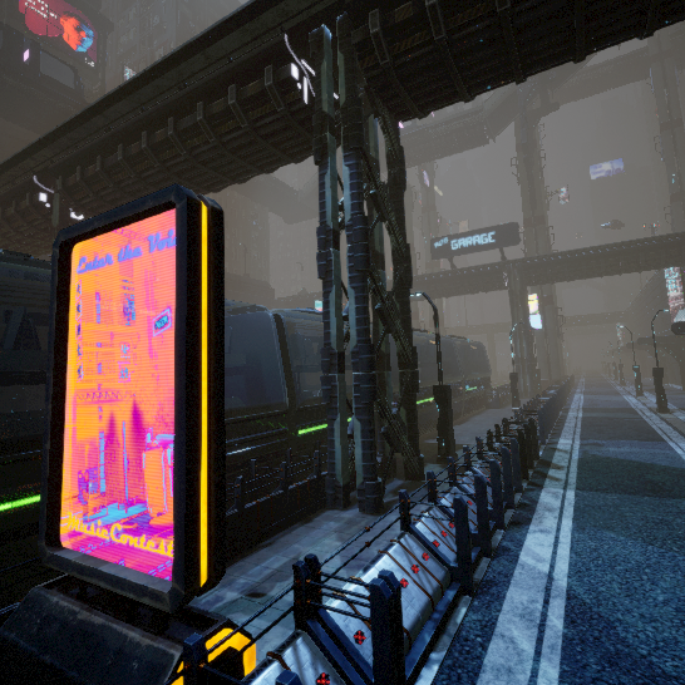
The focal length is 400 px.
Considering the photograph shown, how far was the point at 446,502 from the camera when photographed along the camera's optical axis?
7.27 meters

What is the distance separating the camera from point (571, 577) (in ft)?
19.1

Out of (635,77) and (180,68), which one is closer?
(180,68)

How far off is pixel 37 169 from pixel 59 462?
18019 millimetres

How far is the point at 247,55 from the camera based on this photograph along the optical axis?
416 inches

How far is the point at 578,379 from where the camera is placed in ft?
209

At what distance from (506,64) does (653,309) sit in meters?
53.3

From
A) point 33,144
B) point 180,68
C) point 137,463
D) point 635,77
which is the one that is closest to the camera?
point 137,463

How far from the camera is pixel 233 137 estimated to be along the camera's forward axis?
474 inches

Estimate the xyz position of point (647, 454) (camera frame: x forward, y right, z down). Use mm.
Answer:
(12571, 9790, 3568)

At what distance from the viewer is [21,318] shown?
6.27 metres

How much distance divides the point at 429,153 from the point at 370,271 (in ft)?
140

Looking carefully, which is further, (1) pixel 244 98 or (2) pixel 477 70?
(1) pixel 244 98

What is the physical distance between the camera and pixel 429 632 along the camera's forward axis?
4606mm

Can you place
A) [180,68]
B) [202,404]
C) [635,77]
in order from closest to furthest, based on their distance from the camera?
[202,404], [180,68], [635,77]

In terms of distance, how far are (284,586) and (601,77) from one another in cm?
7005

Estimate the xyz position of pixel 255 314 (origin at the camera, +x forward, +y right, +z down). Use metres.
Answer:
(11.02, -2.35, -0.80)

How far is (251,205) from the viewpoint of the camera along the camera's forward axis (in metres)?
59.3

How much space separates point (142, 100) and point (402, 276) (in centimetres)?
1030

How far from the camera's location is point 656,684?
152 inches

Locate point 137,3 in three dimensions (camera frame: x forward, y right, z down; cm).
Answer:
(5380, -2791, -4642)

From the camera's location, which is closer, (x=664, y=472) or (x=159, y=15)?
(x=664, y=472)

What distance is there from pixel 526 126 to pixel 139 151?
127ft
